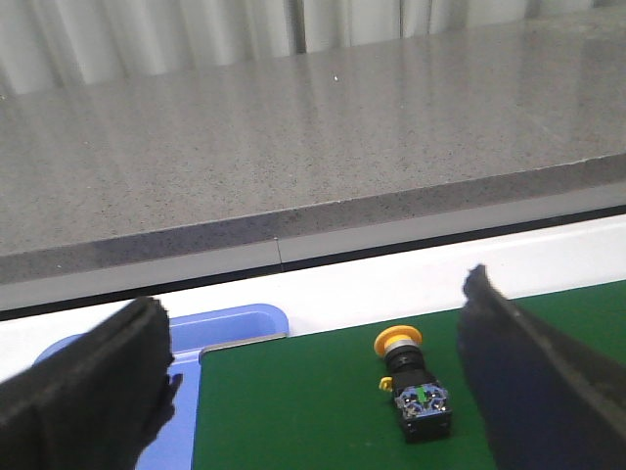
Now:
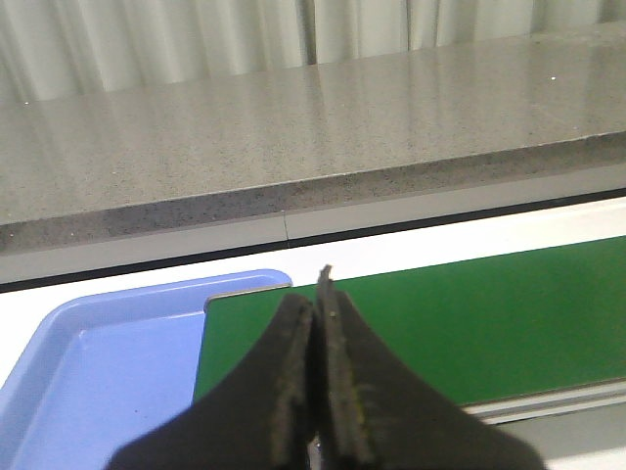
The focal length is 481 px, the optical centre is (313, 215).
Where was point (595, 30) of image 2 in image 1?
[593, 18]
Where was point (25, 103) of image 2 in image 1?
[2, 98]
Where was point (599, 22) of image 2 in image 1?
[594, 6]
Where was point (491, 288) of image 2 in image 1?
hidden
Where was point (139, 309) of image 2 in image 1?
hidden
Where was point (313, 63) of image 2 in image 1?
[302, 51]
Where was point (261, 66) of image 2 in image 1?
[249, 56]
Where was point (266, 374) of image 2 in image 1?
on the gripper
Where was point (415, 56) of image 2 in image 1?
[408, 46]
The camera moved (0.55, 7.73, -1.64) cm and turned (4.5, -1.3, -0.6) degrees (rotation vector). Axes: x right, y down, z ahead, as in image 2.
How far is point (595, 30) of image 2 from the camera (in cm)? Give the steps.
Same point in image 1: (593, 18)
Lens distortion: small
Corrected for the turn = (593, 18) rotated by (-4.5, 1.3, 0.6) degrees = (601, 61)
Shift in y = 61 - 30 = 31 px
Pixels from centre = 61 - 215 = -154 px
Depth = (focal length * move down - pixels from centre * move ahead) / shift = (481 * 7.73 - (-154) * (-1.64)) / 31 = (3718.13 - 252.56) / 31 = 3465.57 / 31 = 111.8 cm
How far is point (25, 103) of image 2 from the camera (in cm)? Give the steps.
Same point in image 1: (2, 98)
Lens distortion: small
Corrected for the turn = (2, 98) rotated by (-4.5, 1.3, 0.6) degrees = (23, 136)
Shift in y = 136 - 103 = 33 px
Pixels from centre = 136 - 215 = -79 px
Depth = (focal length * move down - pixels from centre * move ahead) / shift = (481 * 7.73 - (-79) * (-1.64)) / 33 = (3718.13 - 129.56) / 33 = 3588.57 / 33 = 108.7 cm
